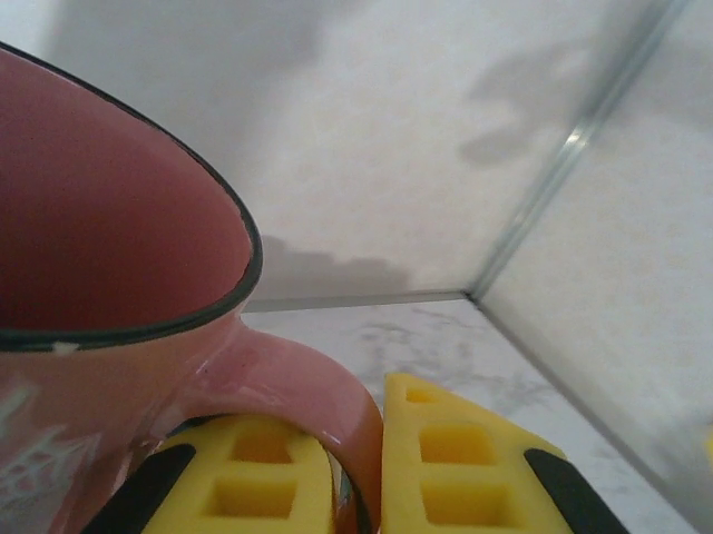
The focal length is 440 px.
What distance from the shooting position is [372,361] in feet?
1.967

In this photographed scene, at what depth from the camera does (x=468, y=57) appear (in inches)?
21.32

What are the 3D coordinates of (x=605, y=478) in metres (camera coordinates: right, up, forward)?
(0.346, -0.296, 0.596)

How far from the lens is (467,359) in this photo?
70.0cm

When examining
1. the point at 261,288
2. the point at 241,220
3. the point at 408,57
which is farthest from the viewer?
the point at 261,288

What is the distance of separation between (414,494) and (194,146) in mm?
443

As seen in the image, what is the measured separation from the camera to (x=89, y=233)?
0.371 feet

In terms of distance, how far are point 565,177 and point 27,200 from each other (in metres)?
0.842

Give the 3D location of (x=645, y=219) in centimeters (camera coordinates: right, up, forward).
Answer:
(47.0, 7.4, 69.8)

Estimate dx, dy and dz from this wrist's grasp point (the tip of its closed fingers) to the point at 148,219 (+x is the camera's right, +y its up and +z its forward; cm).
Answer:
(-5.3, 4.1, 1.5)

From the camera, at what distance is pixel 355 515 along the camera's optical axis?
0.224 ft

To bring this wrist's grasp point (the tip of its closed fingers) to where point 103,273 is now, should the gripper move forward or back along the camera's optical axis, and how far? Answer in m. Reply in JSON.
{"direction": "forward", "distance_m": 0.020}

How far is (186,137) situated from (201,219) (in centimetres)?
36.6

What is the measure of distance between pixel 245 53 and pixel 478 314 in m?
0.630

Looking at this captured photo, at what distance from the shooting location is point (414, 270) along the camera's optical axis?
2.597 ft

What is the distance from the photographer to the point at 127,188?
0.359 feet

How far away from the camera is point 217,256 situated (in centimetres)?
9.6

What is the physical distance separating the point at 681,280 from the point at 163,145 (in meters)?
0.781

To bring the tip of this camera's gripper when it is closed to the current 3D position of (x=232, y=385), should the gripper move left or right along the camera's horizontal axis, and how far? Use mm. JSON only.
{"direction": "left", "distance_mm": 20}

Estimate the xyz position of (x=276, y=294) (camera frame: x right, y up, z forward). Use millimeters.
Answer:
(-114, -43, 638)

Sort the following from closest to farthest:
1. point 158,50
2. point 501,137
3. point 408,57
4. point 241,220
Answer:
point 241,220 → point 158,50 → point 408,57 → point 501,137

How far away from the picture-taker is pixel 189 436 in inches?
2.62

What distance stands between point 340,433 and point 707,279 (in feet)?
2.535

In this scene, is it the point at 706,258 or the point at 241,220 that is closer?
the point at 241,220

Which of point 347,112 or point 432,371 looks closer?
point 347,112

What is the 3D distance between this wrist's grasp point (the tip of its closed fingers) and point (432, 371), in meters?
0.567
